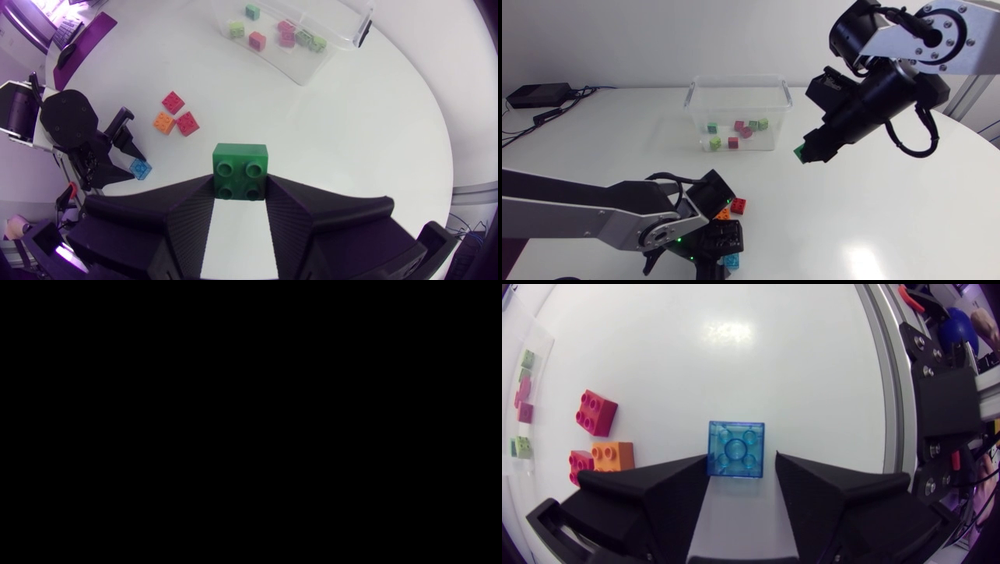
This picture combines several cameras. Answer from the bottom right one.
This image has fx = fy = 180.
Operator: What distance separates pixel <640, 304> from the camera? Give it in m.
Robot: 0.143 metres
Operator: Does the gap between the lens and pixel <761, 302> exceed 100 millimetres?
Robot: yes
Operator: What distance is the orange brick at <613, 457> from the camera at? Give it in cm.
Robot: 9.7 centimetres
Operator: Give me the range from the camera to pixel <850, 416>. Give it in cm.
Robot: 12.2 centimetres
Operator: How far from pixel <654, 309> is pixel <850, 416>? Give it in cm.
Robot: 20.6 centimetres
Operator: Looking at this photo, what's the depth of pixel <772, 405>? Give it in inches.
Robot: 4.9 inches
